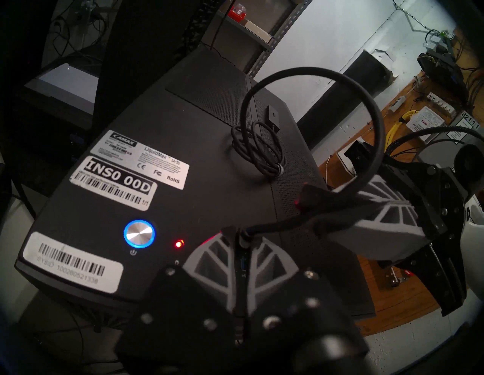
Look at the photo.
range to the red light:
11.3 cm
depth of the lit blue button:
10.2 cm
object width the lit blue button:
1.8 cm
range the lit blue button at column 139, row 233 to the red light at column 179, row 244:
2.5 cm
